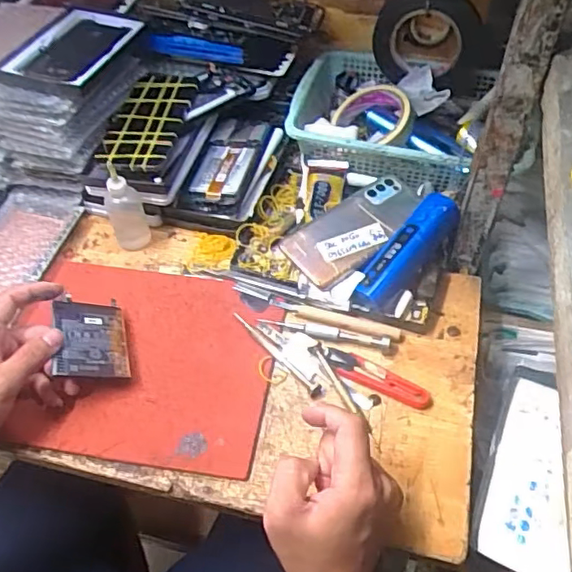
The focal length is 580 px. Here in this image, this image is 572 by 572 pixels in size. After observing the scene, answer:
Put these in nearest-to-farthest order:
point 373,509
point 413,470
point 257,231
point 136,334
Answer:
point 373,509, point 413,470, point 136,334, point 257,231

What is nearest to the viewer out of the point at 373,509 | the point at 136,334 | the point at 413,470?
the point at 373,509

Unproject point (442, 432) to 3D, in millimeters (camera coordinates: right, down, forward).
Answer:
(130, 122, 480)

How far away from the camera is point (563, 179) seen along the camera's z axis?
0.347 m

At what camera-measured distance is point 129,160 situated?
0.573m

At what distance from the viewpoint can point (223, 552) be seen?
2.075ft

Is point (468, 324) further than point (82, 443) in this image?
Yes

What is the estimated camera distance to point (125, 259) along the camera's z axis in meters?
0.608

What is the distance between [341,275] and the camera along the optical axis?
1.812 feet

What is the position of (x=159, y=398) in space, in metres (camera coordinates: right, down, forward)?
(-0.109, 0.097, 0.497)

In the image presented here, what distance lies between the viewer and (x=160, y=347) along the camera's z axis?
53.3 centimetres

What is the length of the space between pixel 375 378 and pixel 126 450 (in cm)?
21.8

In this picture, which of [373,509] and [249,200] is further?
[249,200]

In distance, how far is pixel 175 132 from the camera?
0.618 m

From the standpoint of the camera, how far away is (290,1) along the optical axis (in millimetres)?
690

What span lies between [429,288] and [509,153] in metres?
0.144

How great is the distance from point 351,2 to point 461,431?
0.498 meters

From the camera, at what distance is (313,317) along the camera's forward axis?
55.2 centimetres

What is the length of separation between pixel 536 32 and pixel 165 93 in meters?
0.391

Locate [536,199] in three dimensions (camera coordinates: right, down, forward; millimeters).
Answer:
(330, -114, 762)

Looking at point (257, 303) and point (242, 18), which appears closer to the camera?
point (257, 303)

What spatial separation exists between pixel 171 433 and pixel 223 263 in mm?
190

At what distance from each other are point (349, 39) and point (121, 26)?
0.909ft
